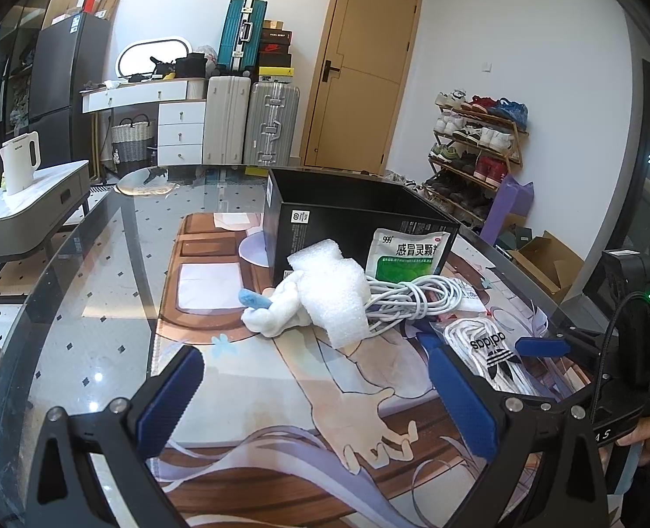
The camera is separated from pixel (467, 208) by 1544 mm.
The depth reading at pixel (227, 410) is 127 mm.
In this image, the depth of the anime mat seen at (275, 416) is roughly 132 mm.
